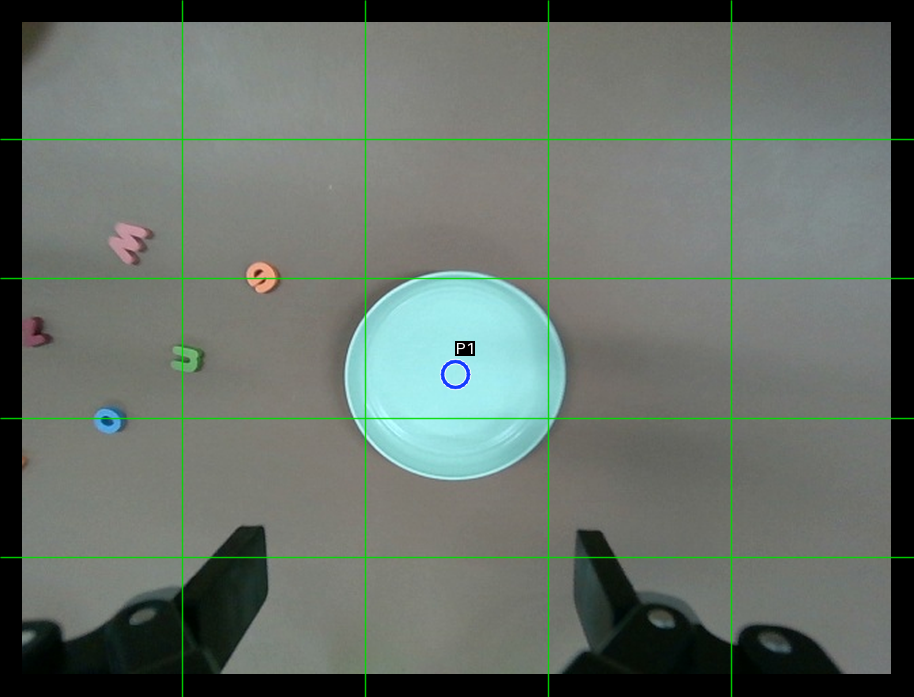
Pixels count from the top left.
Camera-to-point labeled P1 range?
19.4 in
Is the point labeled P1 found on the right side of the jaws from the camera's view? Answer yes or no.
yes
